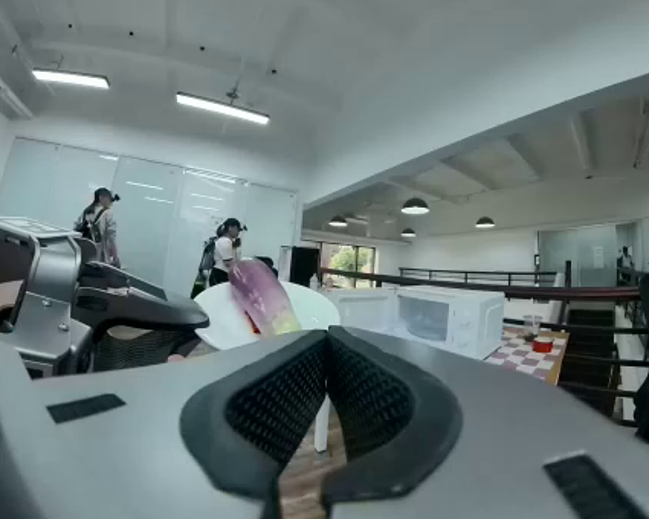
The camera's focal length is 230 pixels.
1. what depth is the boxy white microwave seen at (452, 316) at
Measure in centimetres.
82.2 cm
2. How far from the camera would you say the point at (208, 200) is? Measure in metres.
3.608 m
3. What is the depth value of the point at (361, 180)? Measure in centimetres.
282.4 cm
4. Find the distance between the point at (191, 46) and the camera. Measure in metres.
2.037 m
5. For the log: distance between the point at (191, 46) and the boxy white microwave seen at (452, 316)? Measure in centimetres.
400.9 cm
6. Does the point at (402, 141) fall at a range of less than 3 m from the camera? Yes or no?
yes
